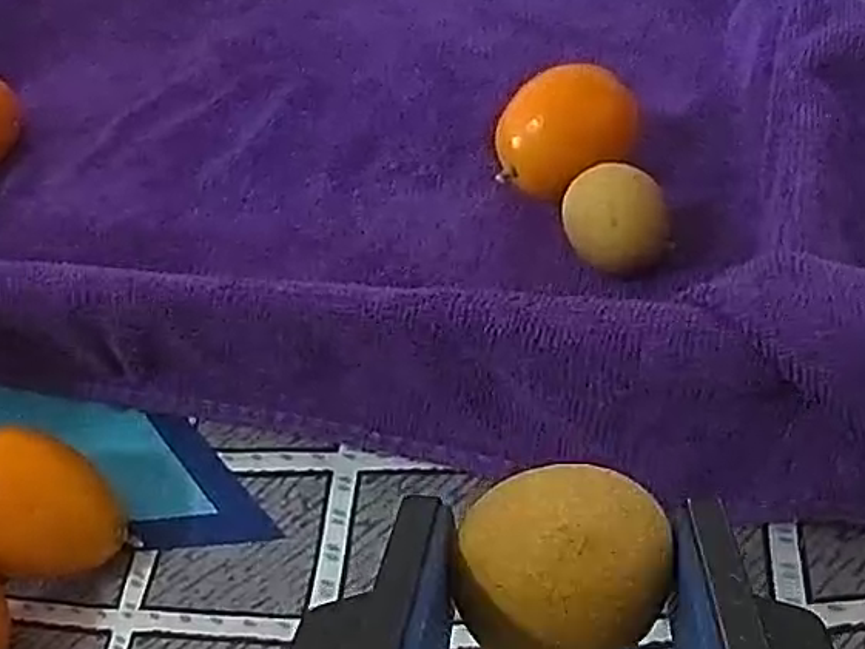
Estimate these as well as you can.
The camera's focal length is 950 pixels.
### With col = int(2 * x / width), which index would the round yellow-brown fruit at (563, 586) get, column 0 or column 1?
column 1

### If a sensor reports each object's distance from the lens in meters, which reading would be higher, the small yellowish fruit at (614, 216) or the round yellow-brown fruit at (563, 586)?
the small yellowish fruit

### Dragging both straight at the camera, does the small yellowish fruit at (614, 216) reach it before the round yellow-brown fruit at (563, 586)?
no

### If this photo were turned upside down, which would then appear higher in it: the round yellow-brown fruit at (563, 586) or the small yellowish fruit at (614, 216)?
the round yellow-brown fruit

